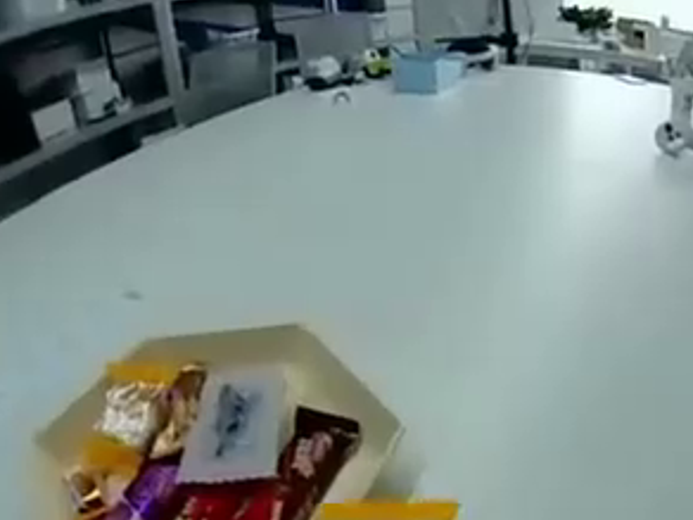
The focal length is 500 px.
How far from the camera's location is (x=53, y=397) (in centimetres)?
33.2

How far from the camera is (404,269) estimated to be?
435mm

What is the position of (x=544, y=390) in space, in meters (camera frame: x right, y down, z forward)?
(0.124, 0.078, 0.287)

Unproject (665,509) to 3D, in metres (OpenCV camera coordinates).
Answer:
(0.166, 0.122, 0.195)

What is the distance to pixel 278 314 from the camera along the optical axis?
395 millimetres

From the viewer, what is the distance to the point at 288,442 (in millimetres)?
248

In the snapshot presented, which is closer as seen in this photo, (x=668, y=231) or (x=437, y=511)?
(x=437, y=511)

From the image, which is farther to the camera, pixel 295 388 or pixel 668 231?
pixel 668 231

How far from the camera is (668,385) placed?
0.894 feet

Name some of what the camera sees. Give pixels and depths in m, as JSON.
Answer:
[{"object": "white table", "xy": [582, 262], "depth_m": 0.417}, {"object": "tray", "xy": [321, 378], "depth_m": 0.294}]

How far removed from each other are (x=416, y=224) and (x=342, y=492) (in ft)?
1.092

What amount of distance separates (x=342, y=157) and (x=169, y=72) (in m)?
1.826

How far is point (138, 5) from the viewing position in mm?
2029

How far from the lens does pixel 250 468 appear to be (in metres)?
0.219

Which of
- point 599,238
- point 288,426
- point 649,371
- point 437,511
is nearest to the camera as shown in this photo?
point 437,511

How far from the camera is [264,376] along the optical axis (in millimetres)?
271

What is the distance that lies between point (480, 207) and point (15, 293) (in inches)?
21.84

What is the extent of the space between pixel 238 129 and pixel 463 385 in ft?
2.988
